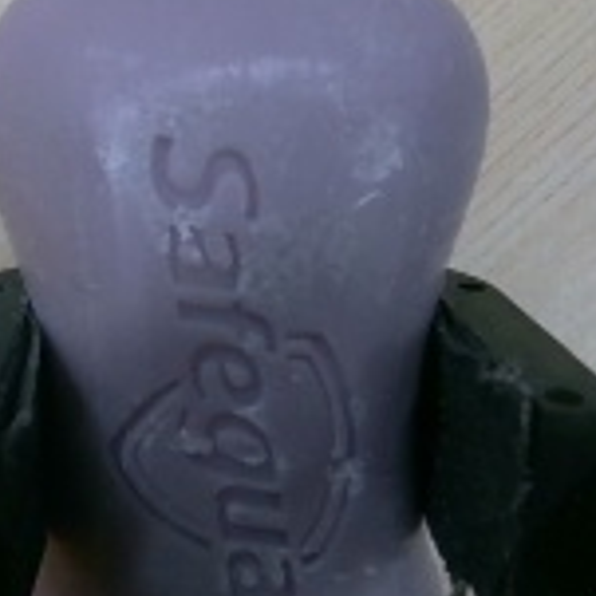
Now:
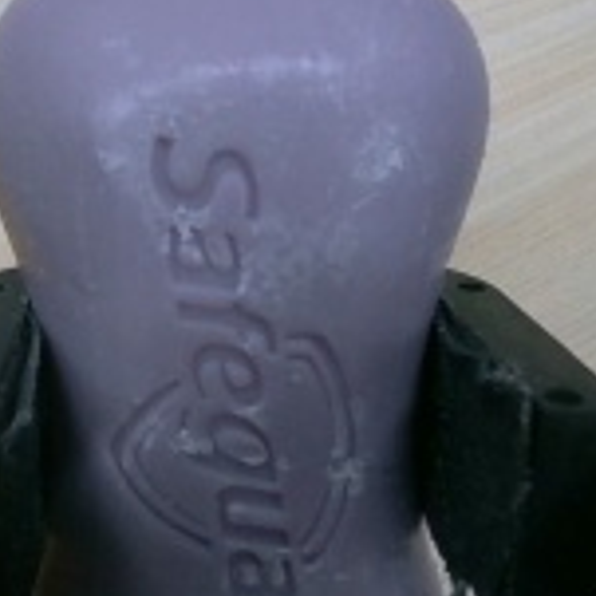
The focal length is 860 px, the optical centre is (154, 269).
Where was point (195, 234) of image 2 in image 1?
moved
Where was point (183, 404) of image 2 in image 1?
moved
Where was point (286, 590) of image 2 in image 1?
moved
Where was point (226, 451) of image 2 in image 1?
moved
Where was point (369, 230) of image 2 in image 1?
moved
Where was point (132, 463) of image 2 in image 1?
moved
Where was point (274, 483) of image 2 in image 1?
moved
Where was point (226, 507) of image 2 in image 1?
moved
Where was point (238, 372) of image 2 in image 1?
moved
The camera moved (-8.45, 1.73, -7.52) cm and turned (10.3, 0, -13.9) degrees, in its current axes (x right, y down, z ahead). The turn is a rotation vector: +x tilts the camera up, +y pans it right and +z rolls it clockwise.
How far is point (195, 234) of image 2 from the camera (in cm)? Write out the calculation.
Same point in image 1: it moved, so can't triangulate
Depth ≈ 6.8 cm
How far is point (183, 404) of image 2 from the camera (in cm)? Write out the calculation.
Same point in image 1: it moved, so can't triangulate
Depth ≈ 7.1 cm
